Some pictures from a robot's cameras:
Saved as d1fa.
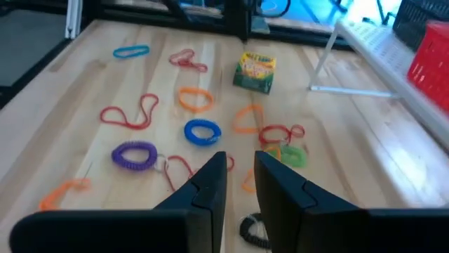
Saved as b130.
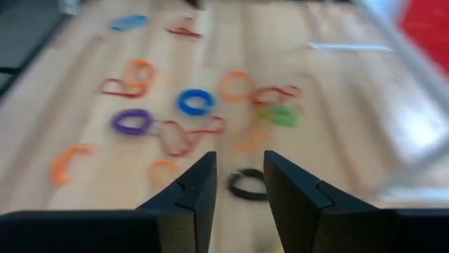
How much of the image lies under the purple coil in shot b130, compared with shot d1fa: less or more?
more
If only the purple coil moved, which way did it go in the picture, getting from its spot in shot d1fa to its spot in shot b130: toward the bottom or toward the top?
toward the top
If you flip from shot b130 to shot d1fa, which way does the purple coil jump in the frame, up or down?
down
